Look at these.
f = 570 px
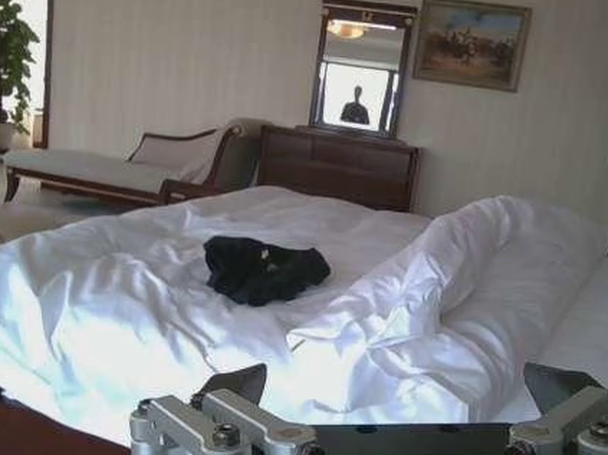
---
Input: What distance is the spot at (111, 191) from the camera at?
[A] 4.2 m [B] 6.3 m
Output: A
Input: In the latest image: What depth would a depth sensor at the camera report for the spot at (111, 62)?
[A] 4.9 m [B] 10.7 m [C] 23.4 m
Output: A
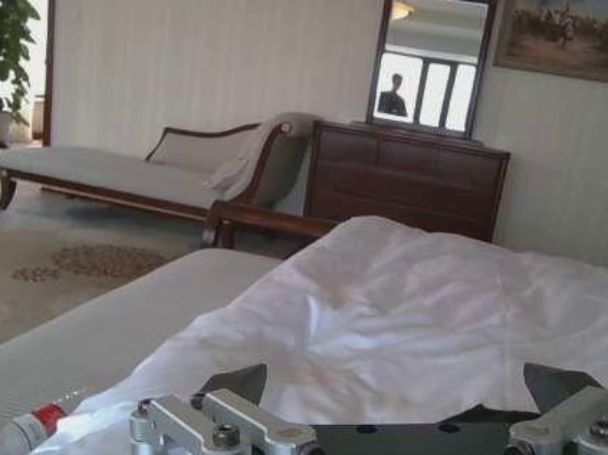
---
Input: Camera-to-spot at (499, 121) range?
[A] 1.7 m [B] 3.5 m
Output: B
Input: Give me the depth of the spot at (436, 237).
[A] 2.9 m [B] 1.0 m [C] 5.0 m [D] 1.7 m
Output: D
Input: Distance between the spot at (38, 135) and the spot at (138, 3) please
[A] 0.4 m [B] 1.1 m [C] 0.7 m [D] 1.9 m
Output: D
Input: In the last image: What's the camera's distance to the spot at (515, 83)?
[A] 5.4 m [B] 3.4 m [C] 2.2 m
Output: B
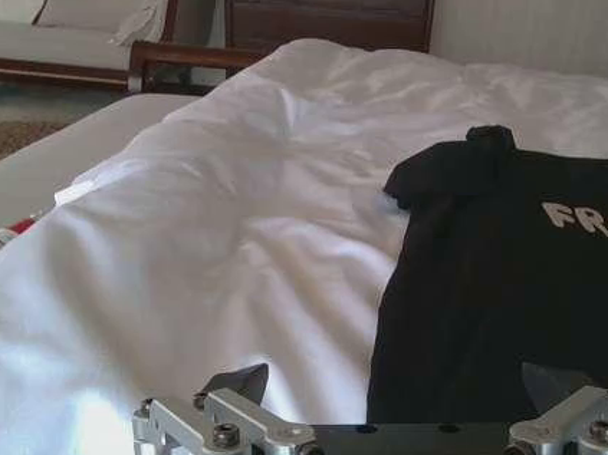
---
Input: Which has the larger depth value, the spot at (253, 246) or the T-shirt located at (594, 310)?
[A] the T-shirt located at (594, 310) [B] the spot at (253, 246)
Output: B
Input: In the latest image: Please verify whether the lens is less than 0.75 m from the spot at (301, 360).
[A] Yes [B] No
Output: A
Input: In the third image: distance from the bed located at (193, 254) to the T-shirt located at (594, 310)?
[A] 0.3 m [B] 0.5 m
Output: A
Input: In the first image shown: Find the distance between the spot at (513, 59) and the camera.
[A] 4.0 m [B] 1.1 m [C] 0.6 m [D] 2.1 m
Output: A
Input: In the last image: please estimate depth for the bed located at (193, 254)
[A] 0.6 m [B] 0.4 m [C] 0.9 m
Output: B
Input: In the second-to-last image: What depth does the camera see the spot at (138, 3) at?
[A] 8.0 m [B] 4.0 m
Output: B
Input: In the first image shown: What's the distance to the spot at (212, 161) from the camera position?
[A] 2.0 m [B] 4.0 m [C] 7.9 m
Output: B
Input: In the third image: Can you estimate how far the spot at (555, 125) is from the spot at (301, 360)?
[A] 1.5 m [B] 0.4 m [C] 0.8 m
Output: C
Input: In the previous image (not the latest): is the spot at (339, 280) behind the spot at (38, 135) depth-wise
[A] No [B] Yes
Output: A
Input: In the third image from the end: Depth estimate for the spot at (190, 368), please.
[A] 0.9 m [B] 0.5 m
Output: A
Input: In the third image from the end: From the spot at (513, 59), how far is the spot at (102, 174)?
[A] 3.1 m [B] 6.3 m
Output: A
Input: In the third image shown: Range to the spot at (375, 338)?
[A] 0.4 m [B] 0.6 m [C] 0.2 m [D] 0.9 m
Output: A
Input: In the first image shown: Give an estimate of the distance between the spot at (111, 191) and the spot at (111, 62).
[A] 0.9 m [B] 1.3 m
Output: B
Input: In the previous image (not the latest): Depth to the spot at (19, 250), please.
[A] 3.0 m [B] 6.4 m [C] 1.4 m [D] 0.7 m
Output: A
